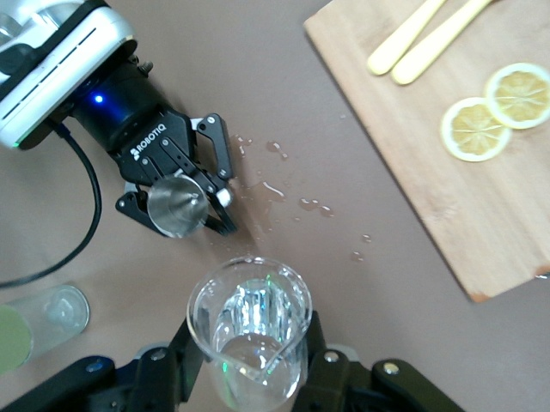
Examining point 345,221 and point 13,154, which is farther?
point 13,154

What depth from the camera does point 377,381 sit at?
0.340ft

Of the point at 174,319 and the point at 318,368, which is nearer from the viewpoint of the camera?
the point at 318,368

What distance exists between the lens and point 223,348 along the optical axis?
0.146m

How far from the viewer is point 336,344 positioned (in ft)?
1.198

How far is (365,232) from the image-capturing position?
353 millimetres

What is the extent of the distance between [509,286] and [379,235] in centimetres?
12.7

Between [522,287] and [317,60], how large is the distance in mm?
309

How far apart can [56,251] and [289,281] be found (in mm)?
417

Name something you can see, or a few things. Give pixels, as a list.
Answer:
- clear glass beaker (249, 325)

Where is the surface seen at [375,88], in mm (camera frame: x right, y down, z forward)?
(97, -117, 325)

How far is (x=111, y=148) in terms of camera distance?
0.258 metres

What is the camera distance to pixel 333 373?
0.107m

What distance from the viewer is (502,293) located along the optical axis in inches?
12.90

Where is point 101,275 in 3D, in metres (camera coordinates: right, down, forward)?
(-0.227, 0.089, 0.429)

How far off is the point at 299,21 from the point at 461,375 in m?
0.410

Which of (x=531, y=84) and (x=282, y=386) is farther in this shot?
(x=531, y=84)

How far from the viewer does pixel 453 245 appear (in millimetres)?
320
